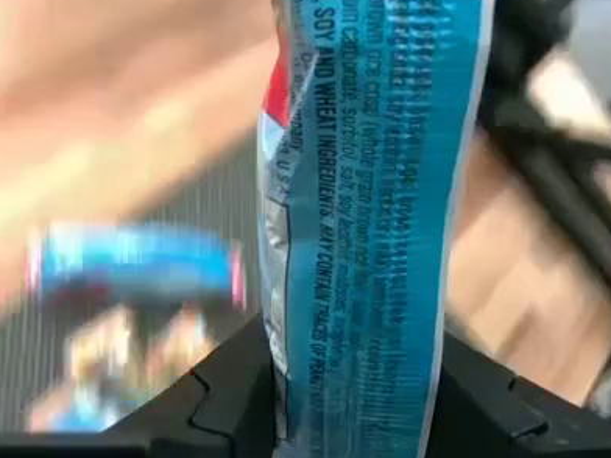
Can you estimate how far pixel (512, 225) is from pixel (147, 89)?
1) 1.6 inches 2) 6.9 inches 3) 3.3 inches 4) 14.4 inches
4)
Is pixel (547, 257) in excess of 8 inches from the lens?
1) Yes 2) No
1)
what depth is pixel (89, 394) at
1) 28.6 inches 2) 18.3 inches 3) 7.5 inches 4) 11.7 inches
4)
